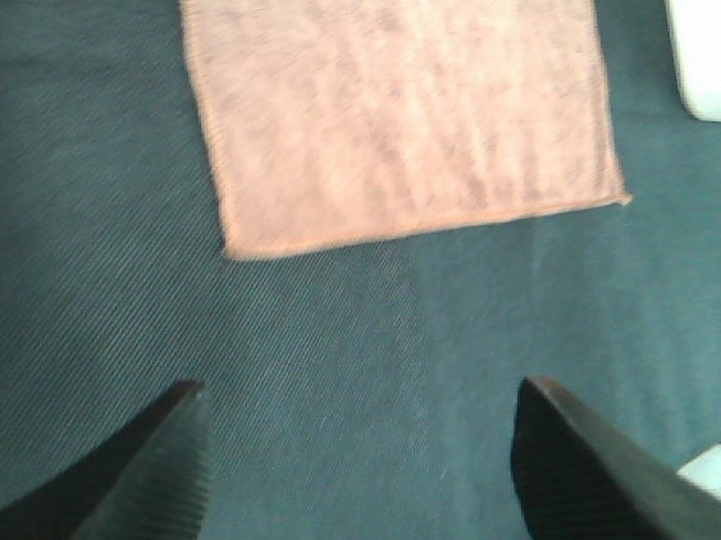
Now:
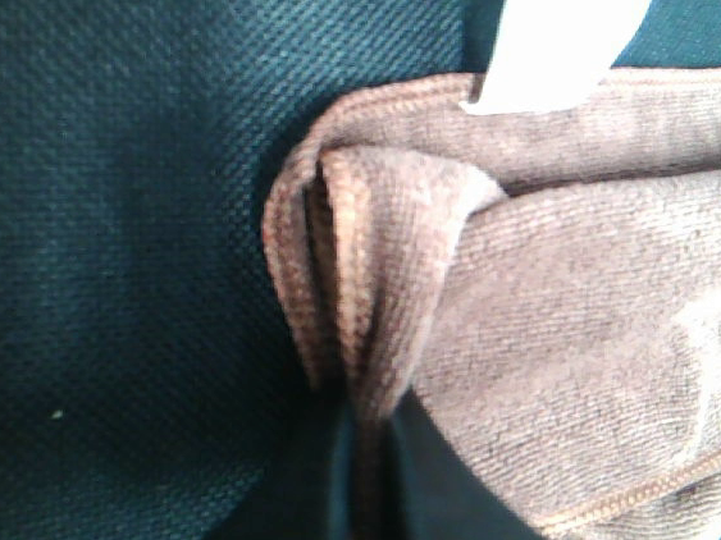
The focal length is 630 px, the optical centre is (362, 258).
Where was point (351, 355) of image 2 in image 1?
out of view
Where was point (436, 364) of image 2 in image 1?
out of view
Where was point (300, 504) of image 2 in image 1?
on the gripper
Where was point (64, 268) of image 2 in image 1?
out of view
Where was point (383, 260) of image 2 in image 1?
out of view
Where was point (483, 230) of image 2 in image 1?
out of view
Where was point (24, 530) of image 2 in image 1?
out of view
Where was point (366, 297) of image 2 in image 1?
out of view
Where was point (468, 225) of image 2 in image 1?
out of view
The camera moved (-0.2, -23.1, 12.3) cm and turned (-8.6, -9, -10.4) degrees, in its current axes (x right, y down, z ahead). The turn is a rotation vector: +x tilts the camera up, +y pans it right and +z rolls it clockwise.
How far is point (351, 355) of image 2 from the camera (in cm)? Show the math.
In image 1: out of view, so can't triangulate
Estimated depth ~ 10.7 cm
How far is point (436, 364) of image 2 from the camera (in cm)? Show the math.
In image 1: out of view, so can't triangulate
Estimated depth ~ 12.8 cm
